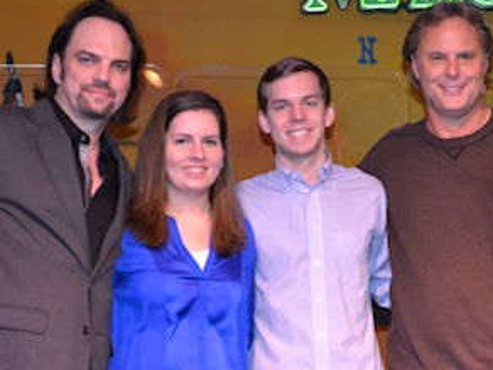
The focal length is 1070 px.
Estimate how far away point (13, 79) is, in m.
3.57
